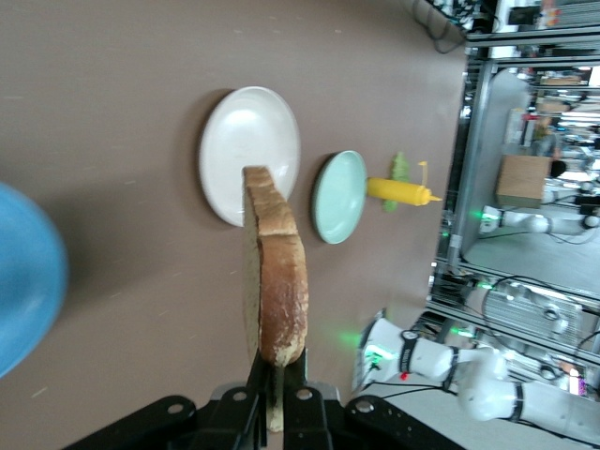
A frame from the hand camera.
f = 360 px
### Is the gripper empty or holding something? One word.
Holding

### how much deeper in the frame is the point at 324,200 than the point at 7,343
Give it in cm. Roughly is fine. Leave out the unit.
43

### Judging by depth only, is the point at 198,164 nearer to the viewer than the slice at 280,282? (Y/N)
N

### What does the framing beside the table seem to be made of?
Metal, likely aluminium

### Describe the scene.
A black gripper holds a piece of bread over a brownish table with white, pale green and blue dishes. A yellow squeeze bottle lies near a leafy green item. White robot arms and metal framing are visible on the right, in what looks like a lab.

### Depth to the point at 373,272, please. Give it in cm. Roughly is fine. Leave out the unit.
110

